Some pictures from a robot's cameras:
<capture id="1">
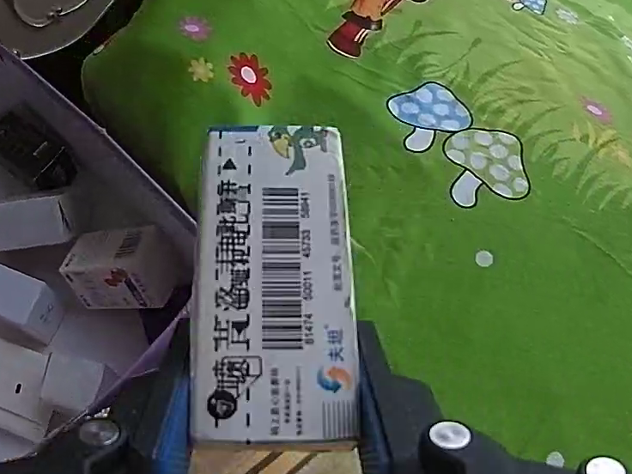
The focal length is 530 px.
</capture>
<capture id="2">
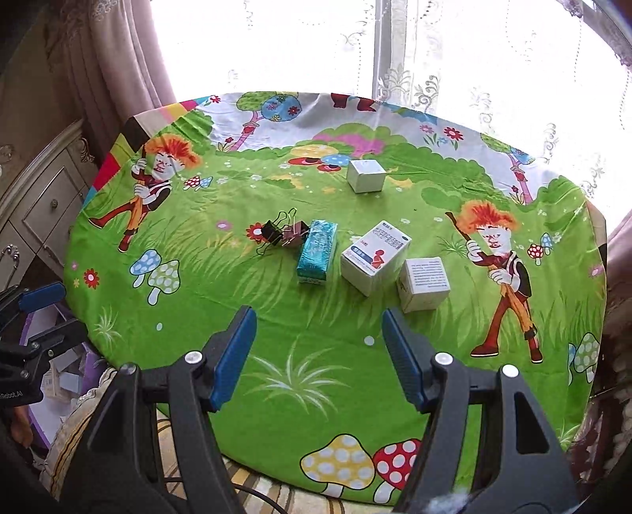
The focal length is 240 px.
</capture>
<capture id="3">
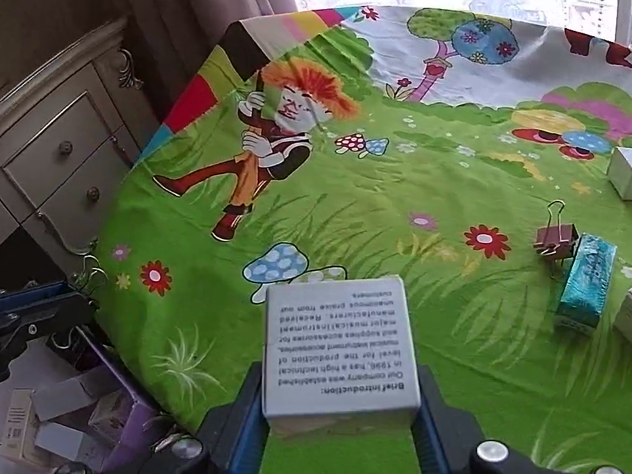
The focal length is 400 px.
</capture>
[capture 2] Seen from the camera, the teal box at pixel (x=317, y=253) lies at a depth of 25 centimeters.
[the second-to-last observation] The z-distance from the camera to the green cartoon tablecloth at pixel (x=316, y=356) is 21 centimeters.
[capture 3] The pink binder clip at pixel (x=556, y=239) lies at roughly 27 centimeters from the camera.
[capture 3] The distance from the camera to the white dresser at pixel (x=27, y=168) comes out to 51 centimeters.
